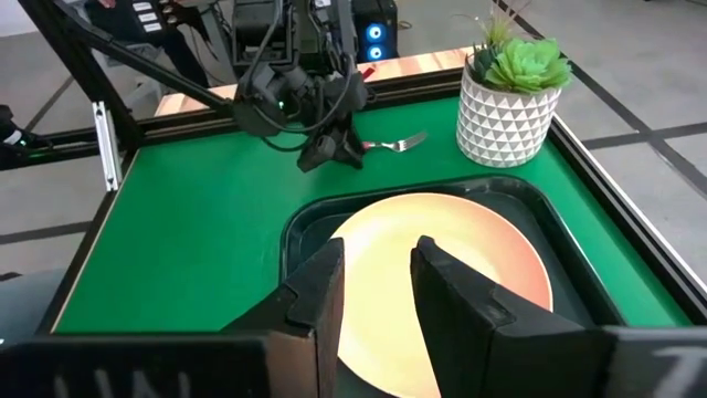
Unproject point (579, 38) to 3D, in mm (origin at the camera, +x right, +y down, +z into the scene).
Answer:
(1487, -1045, 2317)

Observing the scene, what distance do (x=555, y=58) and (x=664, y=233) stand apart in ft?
4.25

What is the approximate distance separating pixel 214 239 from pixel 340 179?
0.20 m

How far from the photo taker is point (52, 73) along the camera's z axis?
9.252 ft

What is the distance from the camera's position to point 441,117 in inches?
24.48

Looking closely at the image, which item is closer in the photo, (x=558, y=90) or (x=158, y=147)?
(x=558, y=90)

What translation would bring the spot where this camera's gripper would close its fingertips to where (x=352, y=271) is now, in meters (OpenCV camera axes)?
(-0.010, 0.070, 0.322)

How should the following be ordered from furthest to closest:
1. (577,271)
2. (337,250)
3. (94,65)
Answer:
(94,65), (577,271), (337,250)

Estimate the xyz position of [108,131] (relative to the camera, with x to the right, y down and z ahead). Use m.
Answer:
(-0.421, -0.115, 0.611)

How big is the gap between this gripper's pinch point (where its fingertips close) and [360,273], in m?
0.33

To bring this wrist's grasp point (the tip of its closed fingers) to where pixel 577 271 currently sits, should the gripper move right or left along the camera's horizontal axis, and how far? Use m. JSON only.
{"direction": "right", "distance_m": 0.238}

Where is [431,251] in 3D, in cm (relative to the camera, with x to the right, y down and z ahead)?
(2.0, 1.4, 9.2)

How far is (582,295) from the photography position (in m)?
0.38

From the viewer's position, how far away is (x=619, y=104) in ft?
6.00

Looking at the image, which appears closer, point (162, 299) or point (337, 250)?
point (337, 250)

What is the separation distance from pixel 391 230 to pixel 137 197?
0.42 meters

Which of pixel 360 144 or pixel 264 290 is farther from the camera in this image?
pixel 360 144

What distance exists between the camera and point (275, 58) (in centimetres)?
42.5

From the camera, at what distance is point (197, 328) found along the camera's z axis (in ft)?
1.35

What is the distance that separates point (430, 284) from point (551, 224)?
414 millimetres

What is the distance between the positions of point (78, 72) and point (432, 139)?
0.57 metres

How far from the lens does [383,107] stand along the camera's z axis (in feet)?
2.18

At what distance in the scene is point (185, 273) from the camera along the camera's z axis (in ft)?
1.53

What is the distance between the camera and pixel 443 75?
2.237ft

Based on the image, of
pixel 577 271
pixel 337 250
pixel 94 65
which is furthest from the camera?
pixel 94 65

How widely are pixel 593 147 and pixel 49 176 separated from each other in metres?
2.77

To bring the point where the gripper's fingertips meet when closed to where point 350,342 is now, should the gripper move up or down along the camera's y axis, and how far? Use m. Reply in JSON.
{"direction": "down", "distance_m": 0.130}
